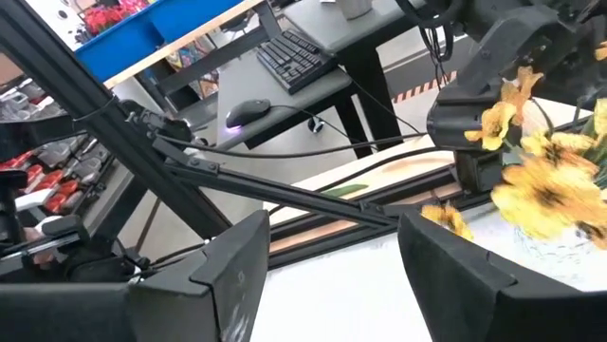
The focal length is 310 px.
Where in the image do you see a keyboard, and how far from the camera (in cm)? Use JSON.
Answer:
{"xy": [299, 57], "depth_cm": 82.3}

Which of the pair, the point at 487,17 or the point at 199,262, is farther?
the point at 487,17

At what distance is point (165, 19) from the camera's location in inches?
66.66

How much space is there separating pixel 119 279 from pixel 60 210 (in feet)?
9.209

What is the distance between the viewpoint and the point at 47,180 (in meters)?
2.696

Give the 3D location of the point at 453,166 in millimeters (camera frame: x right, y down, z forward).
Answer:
(214, -10, 447)

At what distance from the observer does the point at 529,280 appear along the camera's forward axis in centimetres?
6.0

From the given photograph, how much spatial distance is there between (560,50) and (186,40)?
194.3 cm

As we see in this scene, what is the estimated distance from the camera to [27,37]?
0.253 metres

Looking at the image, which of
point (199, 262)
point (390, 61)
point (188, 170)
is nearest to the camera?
point (199, 262)

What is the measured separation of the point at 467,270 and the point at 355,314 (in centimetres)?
35.2

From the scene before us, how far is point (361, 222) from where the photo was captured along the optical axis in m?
0.412

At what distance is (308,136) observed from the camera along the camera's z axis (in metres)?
2.145

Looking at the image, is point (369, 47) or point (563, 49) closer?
point (563, 49)

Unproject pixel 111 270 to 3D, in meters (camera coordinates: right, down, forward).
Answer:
(-0.321, 0.158, 0.498)

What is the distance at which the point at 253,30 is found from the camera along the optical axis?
2.432 meters

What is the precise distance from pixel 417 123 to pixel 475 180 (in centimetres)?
171.8

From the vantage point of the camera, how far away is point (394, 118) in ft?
2.531
